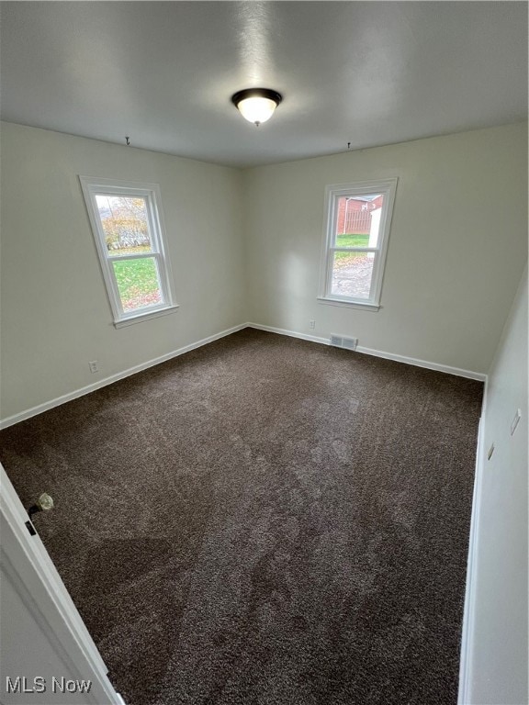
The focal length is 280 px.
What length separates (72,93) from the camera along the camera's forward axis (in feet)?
5.54

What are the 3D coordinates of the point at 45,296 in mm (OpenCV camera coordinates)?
(-2010, -510, 2564)

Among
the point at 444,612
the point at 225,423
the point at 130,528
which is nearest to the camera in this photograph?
the point at 444,612

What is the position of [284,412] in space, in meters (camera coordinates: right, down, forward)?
(0.19, 0.58, 2.69)

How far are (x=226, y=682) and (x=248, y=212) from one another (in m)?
4.60

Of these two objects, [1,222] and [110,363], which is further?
[110,363]

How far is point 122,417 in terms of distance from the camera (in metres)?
2.65

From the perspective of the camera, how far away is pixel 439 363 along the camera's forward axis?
10.8ft

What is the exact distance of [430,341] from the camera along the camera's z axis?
10.8 feet

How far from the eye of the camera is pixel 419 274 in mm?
3127

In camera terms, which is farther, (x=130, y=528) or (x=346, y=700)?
(x=130, y=528)

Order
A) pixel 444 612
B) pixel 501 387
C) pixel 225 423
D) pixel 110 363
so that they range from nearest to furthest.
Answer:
pixel 444 612 → pixel 501 387 → pixel 225 423 → pixel 110 363

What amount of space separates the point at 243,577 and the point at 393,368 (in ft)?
9.12

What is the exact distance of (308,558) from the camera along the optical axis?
4.94 feet

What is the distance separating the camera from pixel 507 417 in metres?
1.58

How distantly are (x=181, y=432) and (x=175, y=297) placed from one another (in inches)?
76.1

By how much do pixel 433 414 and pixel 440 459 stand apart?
59 cm

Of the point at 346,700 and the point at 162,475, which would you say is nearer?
the point at 346,700

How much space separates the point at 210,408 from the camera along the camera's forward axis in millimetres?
2770

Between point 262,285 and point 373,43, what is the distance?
3274 millimetres

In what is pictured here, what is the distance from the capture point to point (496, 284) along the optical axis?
9.02ft

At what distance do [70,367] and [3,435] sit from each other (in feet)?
2.53

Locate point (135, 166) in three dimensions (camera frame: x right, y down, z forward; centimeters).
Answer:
(-135, -194, 292)
